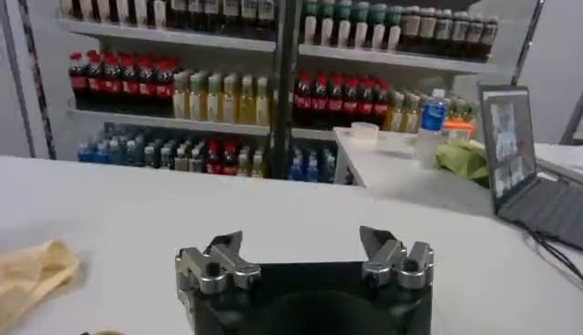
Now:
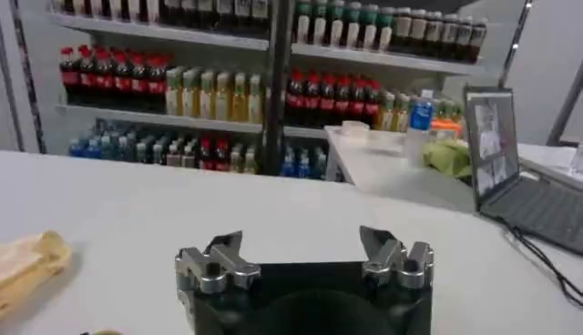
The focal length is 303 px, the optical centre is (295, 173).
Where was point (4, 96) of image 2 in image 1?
[15, 102]
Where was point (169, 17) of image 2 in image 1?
[176, 21]
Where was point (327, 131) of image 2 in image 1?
[336, 133]
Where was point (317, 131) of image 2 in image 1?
[325, 133]
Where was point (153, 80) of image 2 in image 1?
[160, 84]
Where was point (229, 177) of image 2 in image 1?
[233, 180]
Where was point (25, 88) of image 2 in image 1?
[35, 94]
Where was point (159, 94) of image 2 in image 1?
[167, 97]
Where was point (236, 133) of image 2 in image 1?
[244, 135]
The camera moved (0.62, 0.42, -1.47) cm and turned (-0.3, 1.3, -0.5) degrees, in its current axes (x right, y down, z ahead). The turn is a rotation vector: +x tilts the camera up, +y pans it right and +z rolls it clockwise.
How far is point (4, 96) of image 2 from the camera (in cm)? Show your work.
Match in image 1: (15, 102)
Lens distortion: small
Corrected for the turn = (15, 102) rotated by (0.3, -1.3, 0.5) degrees = (2, 96)
Shift in x = 2 - 4 = -2 px, too small to triangulate
Depth by eye: about 184.8 cm
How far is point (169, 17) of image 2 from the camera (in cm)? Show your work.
Match in image 1: (176, 21)
Lens distortion: small
Corrected for the turn = (176, 21) rotated by (0.3, -1.3, 0.5) degrees = (169, 17)
Shift in x = 169 - 169 = 0 px, too small to triangulate
Depth by eye: about 126.5 cm
